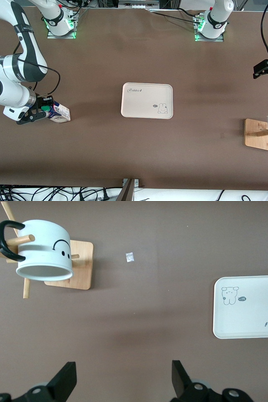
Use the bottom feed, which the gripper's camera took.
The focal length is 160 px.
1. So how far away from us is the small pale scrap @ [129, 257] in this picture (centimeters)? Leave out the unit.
55.0
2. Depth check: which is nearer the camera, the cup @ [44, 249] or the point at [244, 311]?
cup @ [44, 249]
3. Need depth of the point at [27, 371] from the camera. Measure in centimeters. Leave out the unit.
61.5
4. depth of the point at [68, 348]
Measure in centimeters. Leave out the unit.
59.9
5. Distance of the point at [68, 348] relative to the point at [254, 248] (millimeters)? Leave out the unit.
737
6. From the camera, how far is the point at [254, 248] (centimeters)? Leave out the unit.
54.0
